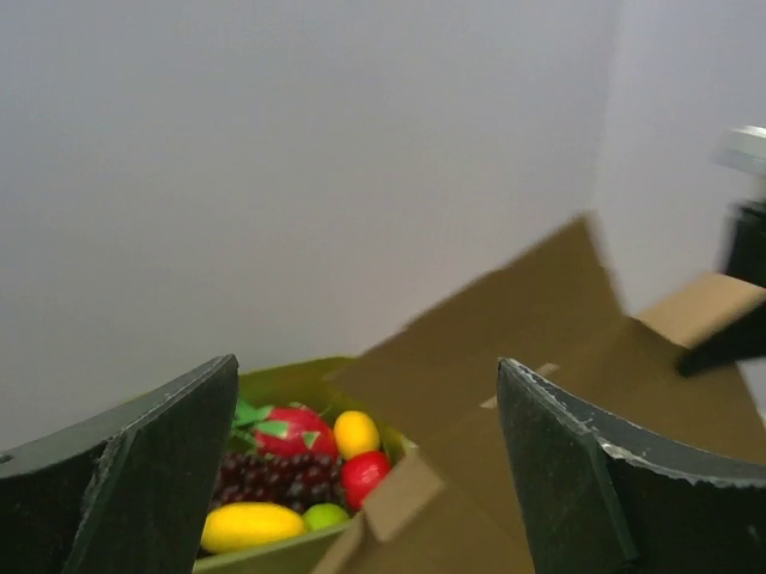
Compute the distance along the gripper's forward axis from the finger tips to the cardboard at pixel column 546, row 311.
~0.102 metres.
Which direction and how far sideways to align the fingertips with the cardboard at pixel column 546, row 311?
Right: 0.106 metres.
